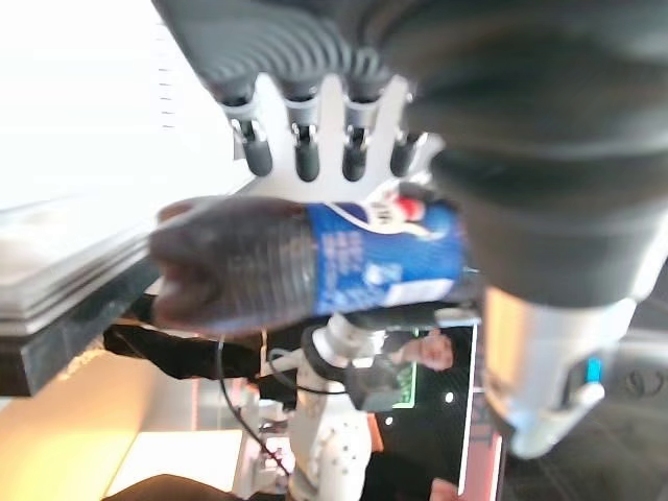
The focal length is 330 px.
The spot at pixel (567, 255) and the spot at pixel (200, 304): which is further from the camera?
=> The spot at pixel (200, 304)
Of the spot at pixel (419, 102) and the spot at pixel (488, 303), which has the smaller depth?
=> The spot at pixel (419, 102)
